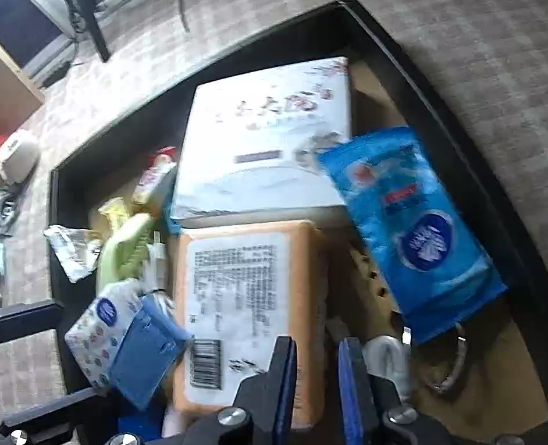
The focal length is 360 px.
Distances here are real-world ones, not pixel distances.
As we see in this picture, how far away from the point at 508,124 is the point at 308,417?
0.844 feet

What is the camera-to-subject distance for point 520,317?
0.562 feet

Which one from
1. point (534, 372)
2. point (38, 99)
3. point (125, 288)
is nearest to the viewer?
point (534, 372)

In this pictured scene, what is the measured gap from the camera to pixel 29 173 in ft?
1.418

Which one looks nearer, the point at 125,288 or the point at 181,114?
the point at 125,288

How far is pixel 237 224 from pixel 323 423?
0.141m

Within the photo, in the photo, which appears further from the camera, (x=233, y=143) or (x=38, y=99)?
(x=38, y=99)

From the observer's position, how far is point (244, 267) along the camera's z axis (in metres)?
0.201

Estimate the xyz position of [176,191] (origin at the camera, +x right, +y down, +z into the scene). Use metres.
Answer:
(-0.072, -0.024, 0.258)

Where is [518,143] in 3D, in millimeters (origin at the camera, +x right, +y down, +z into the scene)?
(186, -66, 226)

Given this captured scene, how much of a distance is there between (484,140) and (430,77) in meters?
0.076

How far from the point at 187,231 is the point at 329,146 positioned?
10.6 cm

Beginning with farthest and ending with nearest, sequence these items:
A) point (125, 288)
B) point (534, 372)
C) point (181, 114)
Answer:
point (181, 114) → point (125, 288) → point (534, 372)

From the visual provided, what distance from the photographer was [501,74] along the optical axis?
0.250 metres

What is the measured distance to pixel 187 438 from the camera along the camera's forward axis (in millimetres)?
68

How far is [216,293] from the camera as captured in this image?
20.0 cm

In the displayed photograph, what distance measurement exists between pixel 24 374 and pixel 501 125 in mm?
530

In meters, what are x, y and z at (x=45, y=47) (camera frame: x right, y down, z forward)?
(-0.461, -0.353, 0.542)

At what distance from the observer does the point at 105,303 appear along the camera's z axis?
224 millimetres

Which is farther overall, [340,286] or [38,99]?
[38,99]

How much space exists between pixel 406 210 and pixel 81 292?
261 mm

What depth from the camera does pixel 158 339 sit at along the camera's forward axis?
0.196 m

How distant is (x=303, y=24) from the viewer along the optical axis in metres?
0.280
